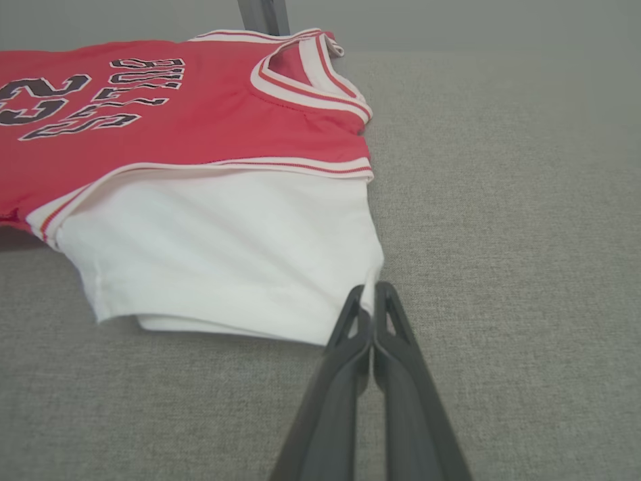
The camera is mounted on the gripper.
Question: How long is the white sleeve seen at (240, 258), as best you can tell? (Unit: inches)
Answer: 5.1 in

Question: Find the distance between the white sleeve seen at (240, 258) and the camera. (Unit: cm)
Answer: 13.2 cm

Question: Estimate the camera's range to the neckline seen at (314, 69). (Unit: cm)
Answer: 23.9 cm

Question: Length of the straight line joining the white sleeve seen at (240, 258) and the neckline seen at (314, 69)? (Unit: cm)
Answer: 16.8 cm

